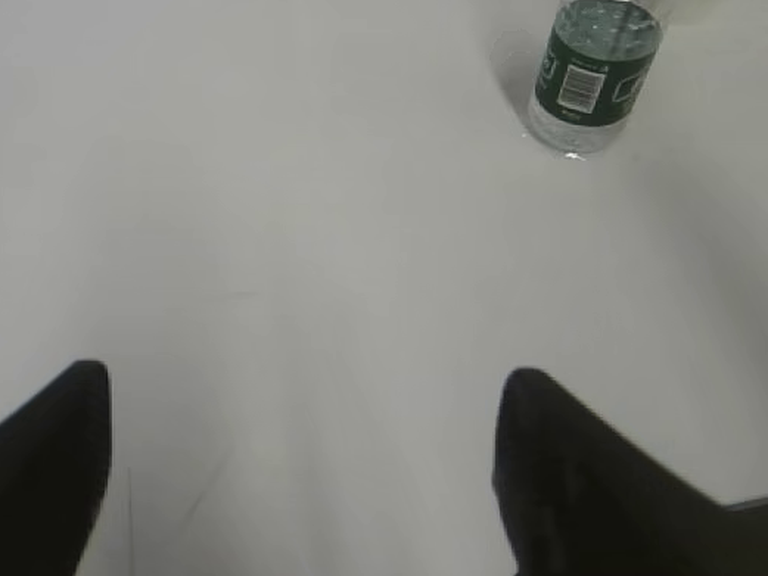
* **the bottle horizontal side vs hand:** Right.
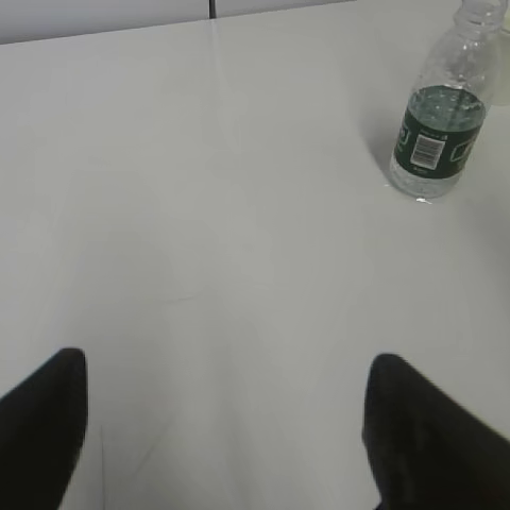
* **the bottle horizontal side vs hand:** Right.
